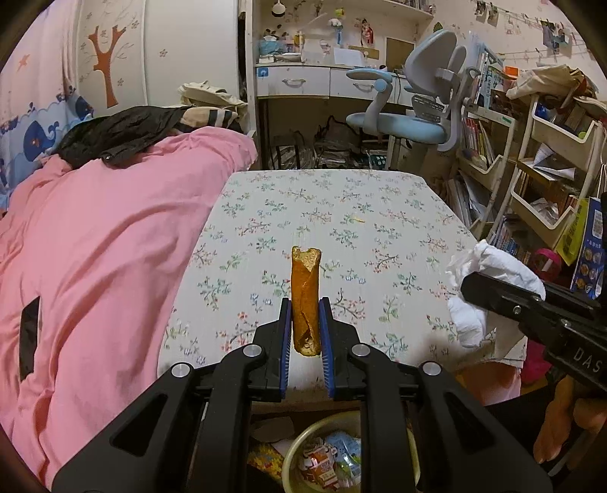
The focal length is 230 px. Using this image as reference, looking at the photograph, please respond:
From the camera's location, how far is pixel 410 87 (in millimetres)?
891

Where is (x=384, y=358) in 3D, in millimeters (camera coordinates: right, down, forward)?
(30, 40, 73)

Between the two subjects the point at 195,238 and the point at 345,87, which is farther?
the point at 345,87

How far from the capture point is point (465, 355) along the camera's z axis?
0.688 ft

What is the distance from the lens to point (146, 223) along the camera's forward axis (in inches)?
11.95

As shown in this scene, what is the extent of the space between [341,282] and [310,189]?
0.880ft

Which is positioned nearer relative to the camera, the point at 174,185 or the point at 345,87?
the point at 174,185

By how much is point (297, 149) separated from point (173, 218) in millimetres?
1349

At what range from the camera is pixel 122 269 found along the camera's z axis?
224 millimetres

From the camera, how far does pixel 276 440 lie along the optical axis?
0.41 metres

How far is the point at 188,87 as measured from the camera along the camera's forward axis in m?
0.84

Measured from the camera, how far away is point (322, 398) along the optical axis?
20.5 centimetres

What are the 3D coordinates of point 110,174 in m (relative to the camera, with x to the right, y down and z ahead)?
(-0.506, -0.191, 0.443)

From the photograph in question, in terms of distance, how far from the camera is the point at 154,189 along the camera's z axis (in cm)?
38.2

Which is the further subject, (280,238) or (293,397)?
(280,238)

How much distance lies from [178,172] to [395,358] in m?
0.55

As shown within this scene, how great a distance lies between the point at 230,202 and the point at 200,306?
253 millimetres
